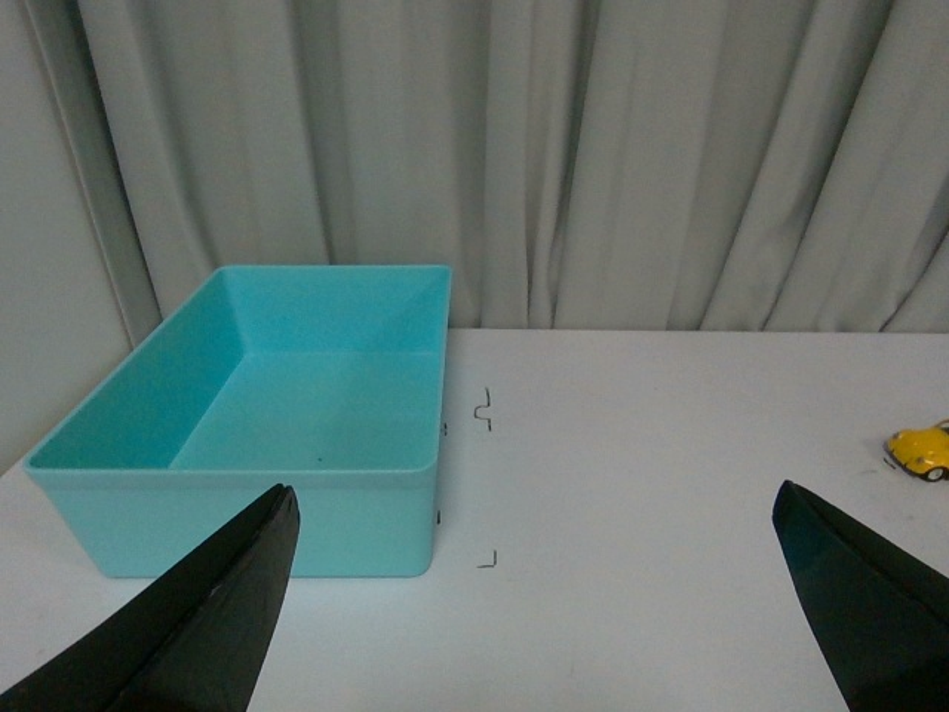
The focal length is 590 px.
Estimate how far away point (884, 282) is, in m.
0.613
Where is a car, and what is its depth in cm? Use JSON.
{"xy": [923, 450], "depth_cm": 47.0}
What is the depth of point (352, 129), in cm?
54.8
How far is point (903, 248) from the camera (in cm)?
59.4
